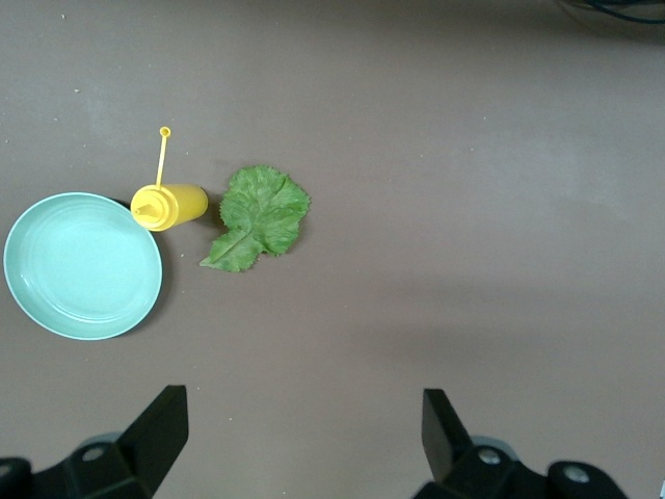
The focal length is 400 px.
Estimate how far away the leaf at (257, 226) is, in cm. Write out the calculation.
Physical span: about 14.3 cm
Edge pixels: (243, 269), (276, 169)
Apparent span = sqrt((276 - 243)^2 + (269 - 169)^2) = 105 px
Distance = focal length * physical span / apparent span = 400 * 14.3 / 105 = 54.5 cm
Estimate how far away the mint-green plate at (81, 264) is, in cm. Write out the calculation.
Physical span: about 19.9 cm
Edge pixels: (28, 210), (136, 324)
Apparent span = sqrt((136 - 28)^2 + (324 - 210)^2) = 157 px
Distance = focal length * physical span / apparent span = 400 * 19.9 / 157 = 50.7 cm
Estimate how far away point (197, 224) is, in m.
0.551
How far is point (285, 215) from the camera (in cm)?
54.3
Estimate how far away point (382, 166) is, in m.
0.556
